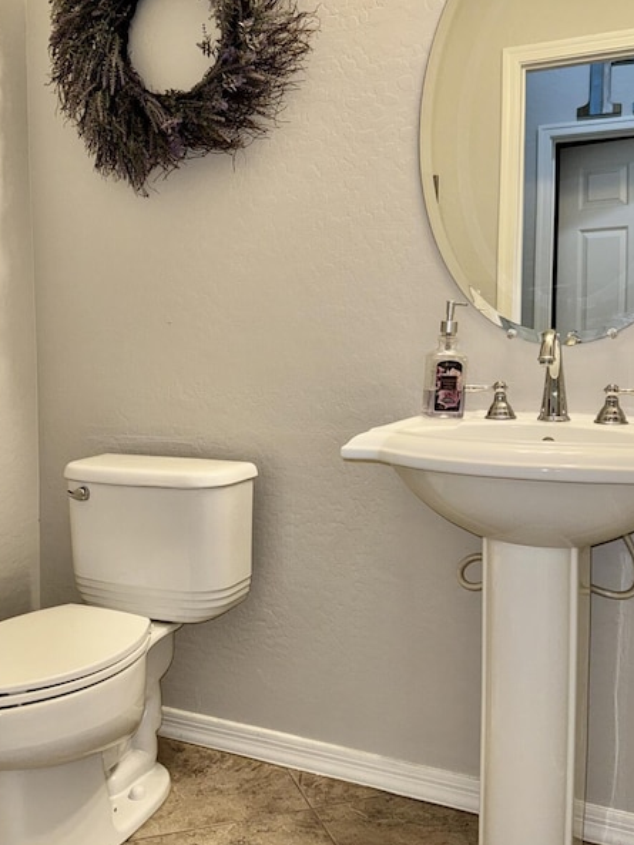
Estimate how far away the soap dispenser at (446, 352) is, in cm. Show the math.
Opposite edges: (453, 300), (441, 417)
Real size: about 22.5 cm
Size in the image = sqrt((453 - 441)^2 + (417 - 300)^2) = 118 px
Focal length: about 910 px
Distance = focal length * real size / size in the image = 910 * 22.5 / 118 = 173.5 cm
